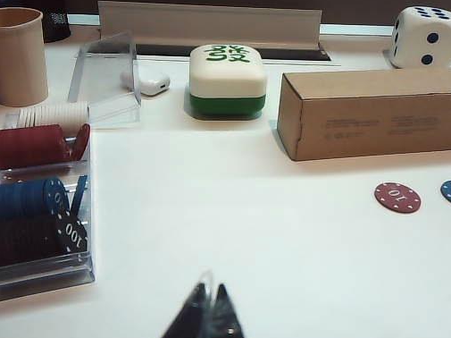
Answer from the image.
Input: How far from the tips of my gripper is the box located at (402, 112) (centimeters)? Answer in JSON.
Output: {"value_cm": 34.3}
